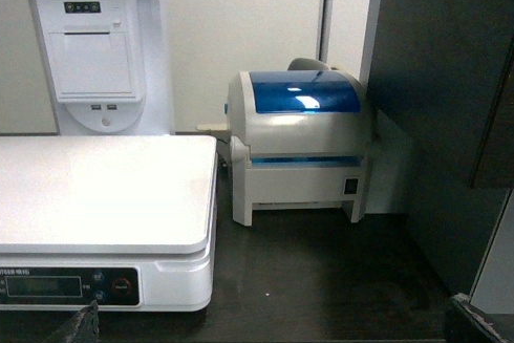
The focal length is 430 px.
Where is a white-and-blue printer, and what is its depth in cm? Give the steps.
Position in the image: (298, 145)
Endpoints: (228, 144), (372, 139)
Apparent span = sqrt((372 - 228)^2 + (144 - 139)^2) = 144 px
Actual span ≈ 16.9 cm
Distance from the camera = focal length * actual span / apparent span = 430 * 16.9 / 144 = 50.5 cm
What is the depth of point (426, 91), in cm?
34.4
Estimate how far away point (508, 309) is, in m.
0.403
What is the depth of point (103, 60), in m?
0.586
